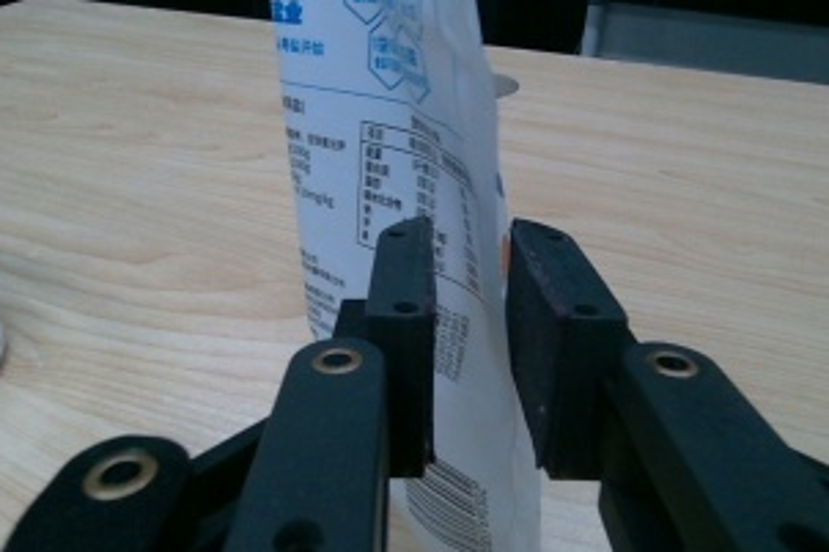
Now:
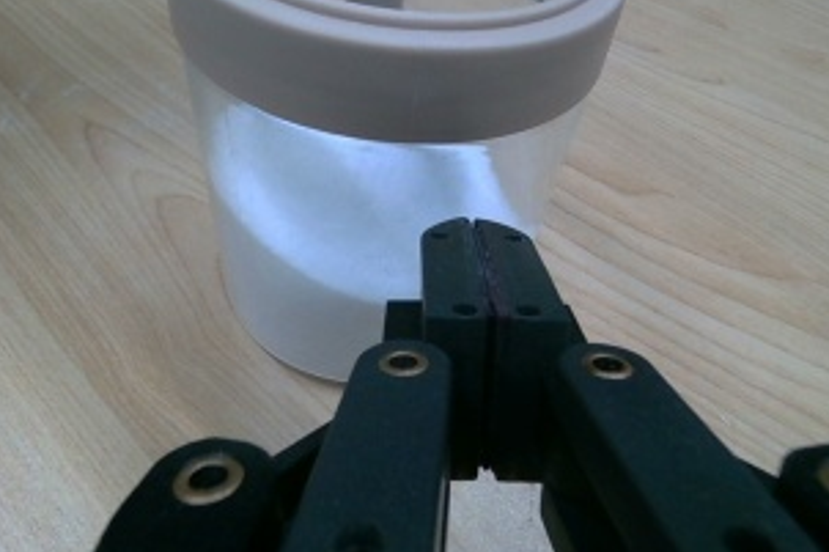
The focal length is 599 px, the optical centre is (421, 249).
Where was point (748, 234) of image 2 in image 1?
[233, 263]
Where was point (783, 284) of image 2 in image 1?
[247, 290]
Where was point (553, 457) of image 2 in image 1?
on the gripper
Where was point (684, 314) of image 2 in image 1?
[153, 336]
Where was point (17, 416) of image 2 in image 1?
out of view
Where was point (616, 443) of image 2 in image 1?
on the gripper
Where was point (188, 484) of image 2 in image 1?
on the gripper
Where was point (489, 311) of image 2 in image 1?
on the gripper
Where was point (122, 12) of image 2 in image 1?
out of view
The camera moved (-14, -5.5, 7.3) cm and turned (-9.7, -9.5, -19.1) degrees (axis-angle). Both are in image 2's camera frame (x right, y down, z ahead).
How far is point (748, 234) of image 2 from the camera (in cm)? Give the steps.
In image 1: (233, 263)
Lens distortion: small
With the camera's turn undone = (233, 263) rotated by (9.7, 9.5, 19.1) degrees = (356, 119)
Shift in x = 356 - 748 = -392 px
Pixels from centre = 356 - 421 = -65 px
Depth = (focal length * move right - pixels from centre * move ahead) / shift = (599 * (-14) - (-65) * 7.3) / (-392) = (-8386 - (-474.5)) / (-392) = -7911.5 / (-392) = 20.2 cm
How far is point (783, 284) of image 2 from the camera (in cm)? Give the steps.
In image 1: (247, 290)
Lens distortion: small
With the camera's turn undone = (247, 290) rotated by (9.7, 9.5, 19.1) degrees = (361, 149)
Shift in x = 361 - 783 = -422 px
Pixels from centre = 361 - 421 = -60 px
Depth = (focal length * move right - pixels from centre * move ahead) / shift = (599 * (-14) - (-60) * 7.3) / (-422) = (-8386 - (-438)) / (-422) = -7948 / (-422) = 18.8 cm
